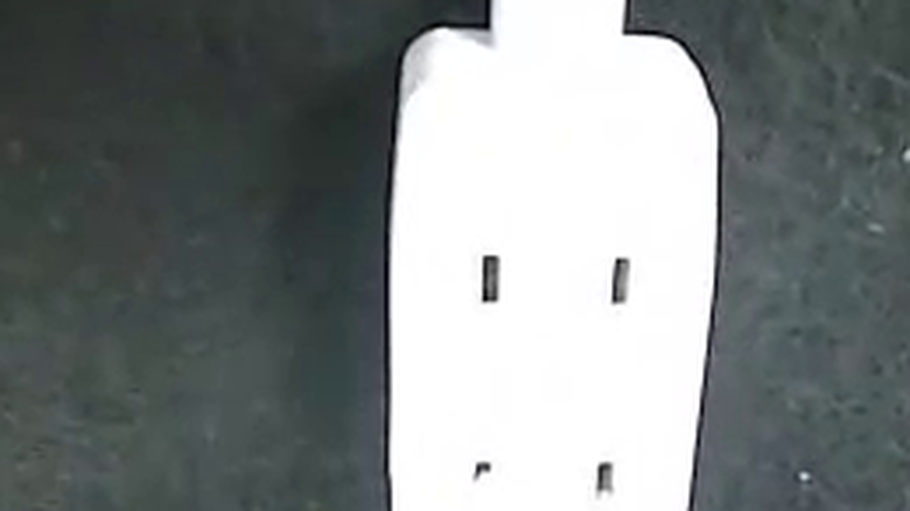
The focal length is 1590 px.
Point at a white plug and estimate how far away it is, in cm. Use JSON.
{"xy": [554, 134], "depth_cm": 12.6}
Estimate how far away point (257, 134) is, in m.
0.152
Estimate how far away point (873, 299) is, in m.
0.163
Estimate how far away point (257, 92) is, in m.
0.151
